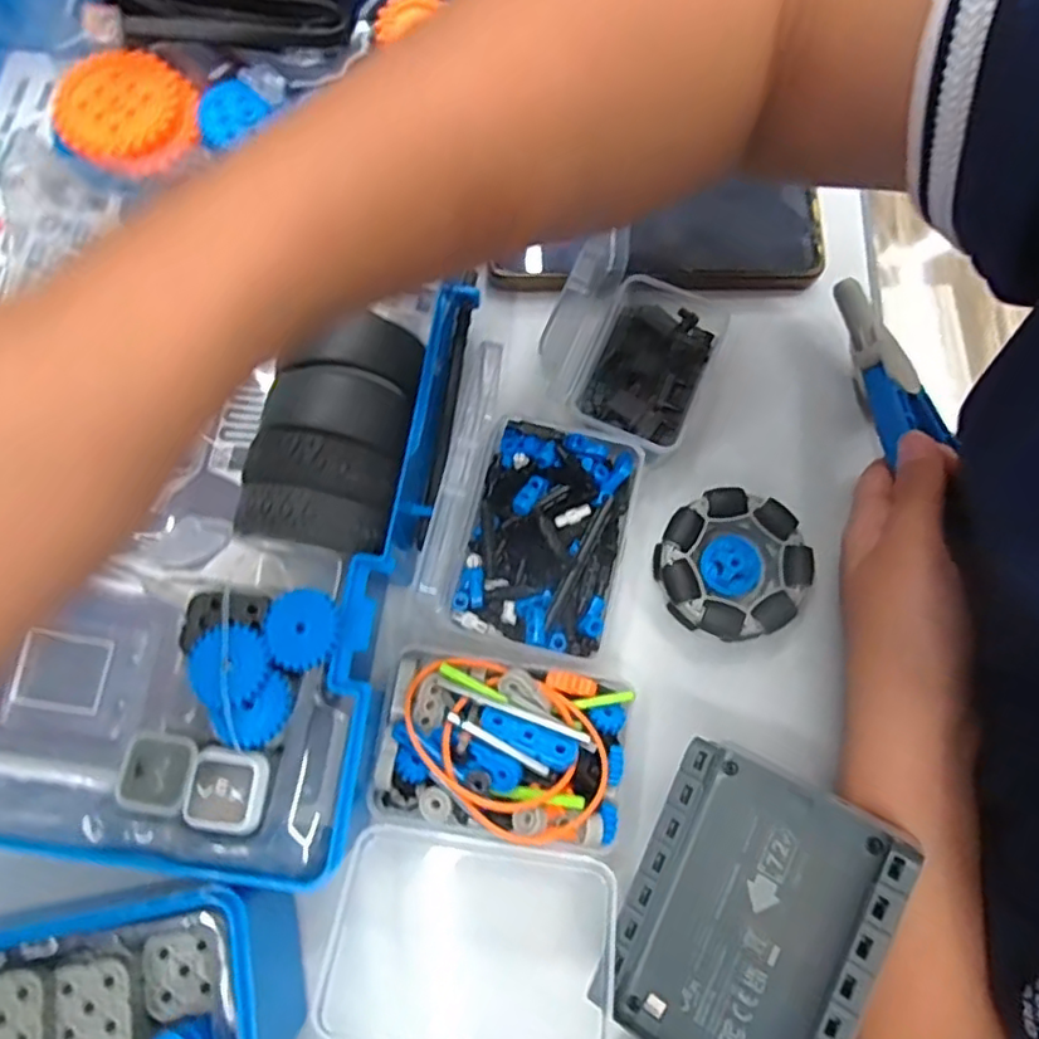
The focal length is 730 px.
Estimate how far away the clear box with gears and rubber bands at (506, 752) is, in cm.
28.5
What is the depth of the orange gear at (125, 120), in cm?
29.9
